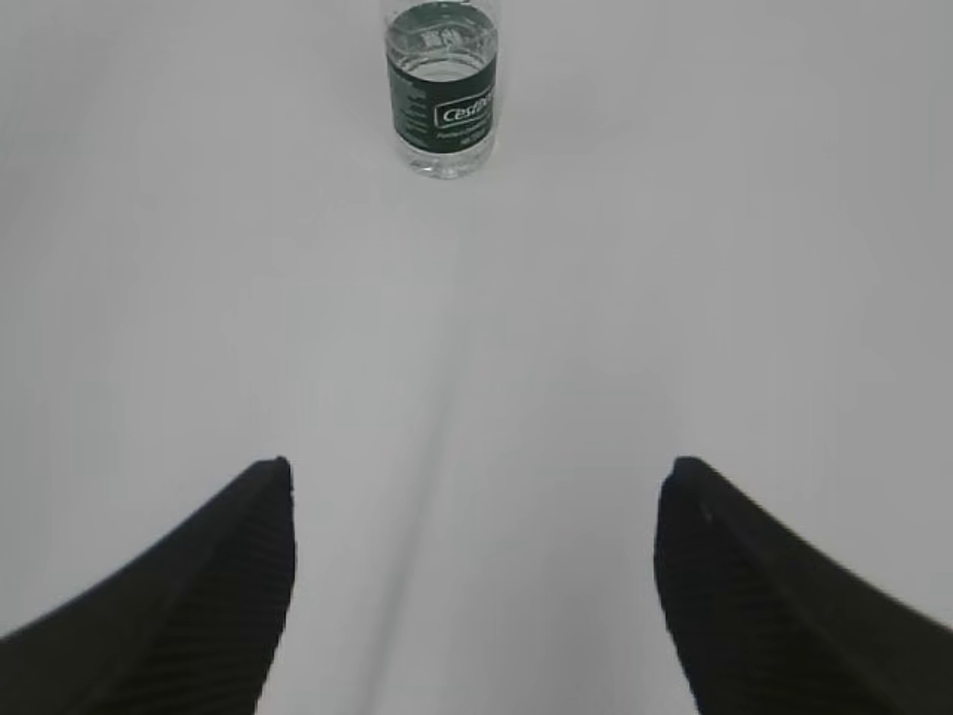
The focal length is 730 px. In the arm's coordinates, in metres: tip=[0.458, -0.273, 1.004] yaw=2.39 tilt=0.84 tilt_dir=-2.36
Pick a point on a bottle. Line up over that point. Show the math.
Bottle: pixel (440, 84)
Going straight down, the gripper lands at: (443, 590)
Gap right in the picture ≈ -0.002 m
Gap up in the picture ≈ 0.246 m
Picture right, in the arm's axes = (cos(yaw), sin(yaw)) = (cos(2.39), sin(2.39)) = (-0.731, 0.683)
Picture up, in the arm's axes = (-sin(yaw), cos(yaw)) = (-0.683, -0.731)
Move = gap right * picture right + gap up * picture up = -0.002 * (-0.731, 0.683) + 0.246 * (-0.683, -0.731) = (-0.167, -0.181) m
New position = tip + move = (0.458, -0.273) + (-0.167, -0.181) = (0.291, -0.454) m
Length of the move = sqrt((-0.167)^2 + (-0.181)^2) = 0.246 m
Lined up before the move (within 0.02 m)? 0.246 >= 0.02, so no
